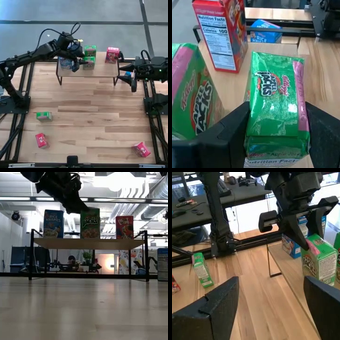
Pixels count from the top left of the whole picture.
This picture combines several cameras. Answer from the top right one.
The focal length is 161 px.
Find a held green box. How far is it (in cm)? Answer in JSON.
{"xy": [274, 98], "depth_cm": 9.4}
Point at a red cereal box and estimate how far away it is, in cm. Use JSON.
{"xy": [219, 31], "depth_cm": 20.6}
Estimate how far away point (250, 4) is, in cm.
204.7
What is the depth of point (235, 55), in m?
0.244
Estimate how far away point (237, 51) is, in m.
0.248
